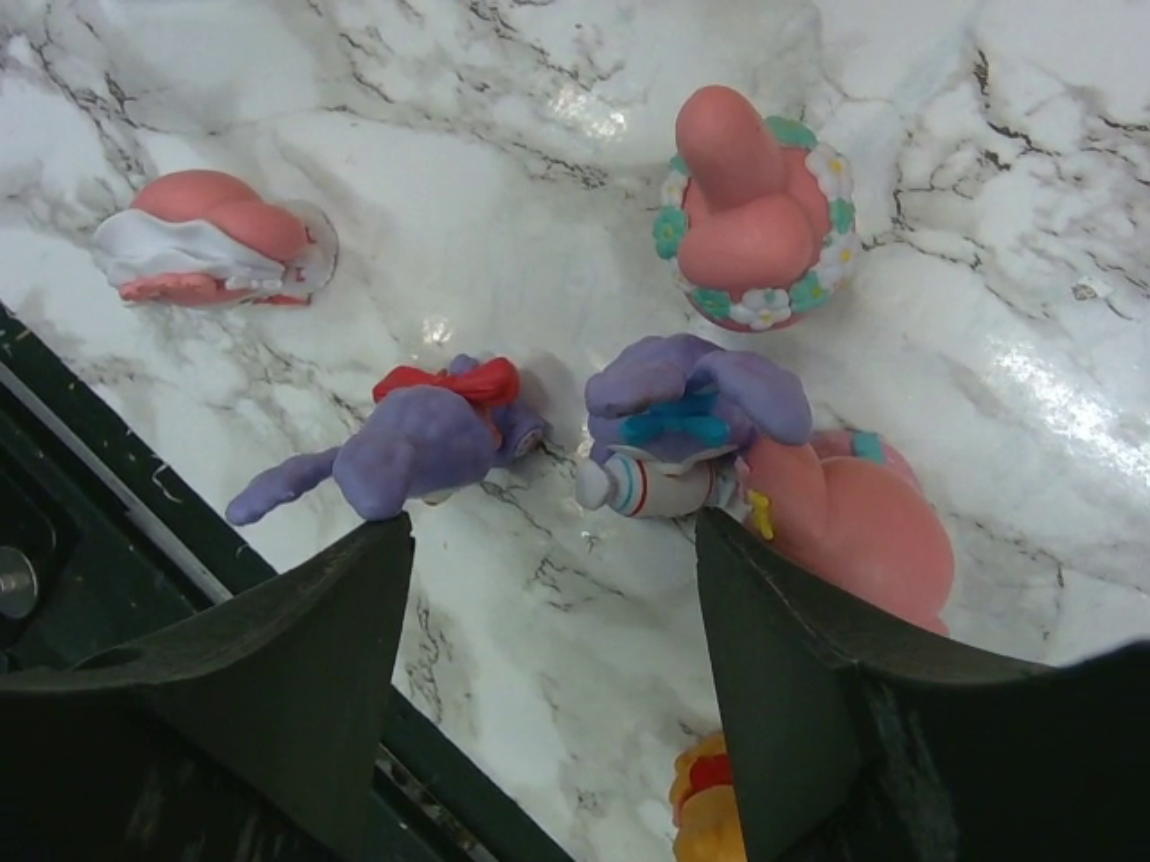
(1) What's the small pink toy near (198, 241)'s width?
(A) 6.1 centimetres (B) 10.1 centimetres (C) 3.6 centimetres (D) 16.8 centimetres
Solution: C
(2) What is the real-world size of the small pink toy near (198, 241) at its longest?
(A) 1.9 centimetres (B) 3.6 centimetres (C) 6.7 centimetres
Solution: C
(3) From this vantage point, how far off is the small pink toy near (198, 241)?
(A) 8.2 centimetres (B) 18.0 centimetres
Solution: B
